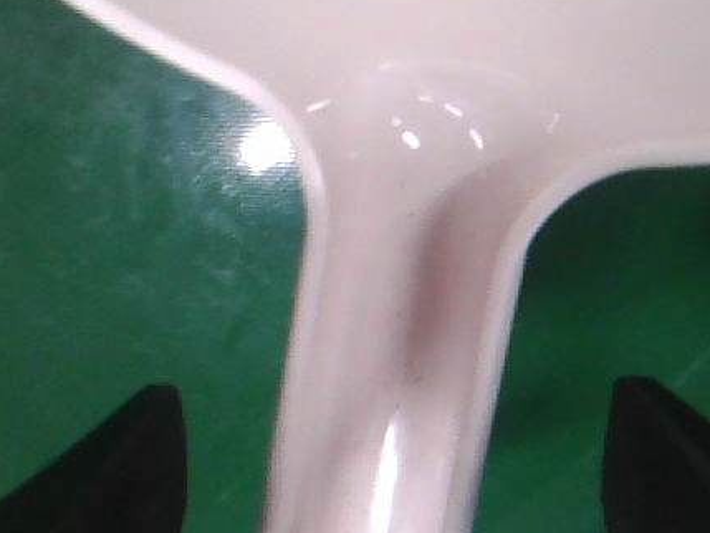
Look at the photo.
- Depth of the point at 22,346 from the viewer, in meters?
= 0.232
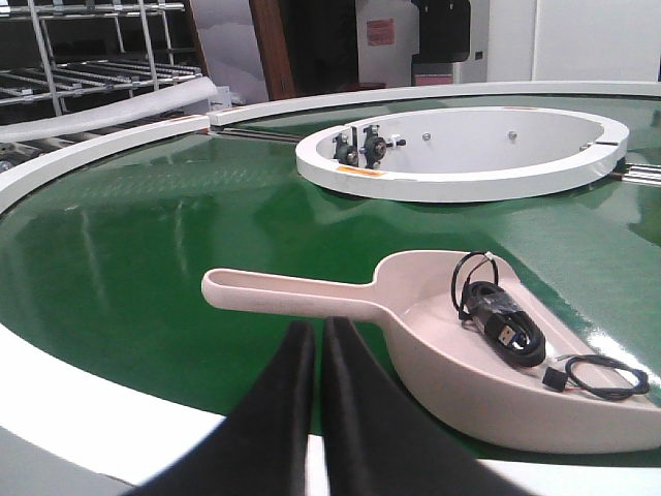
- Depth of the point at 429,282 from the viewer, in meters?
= 0.466
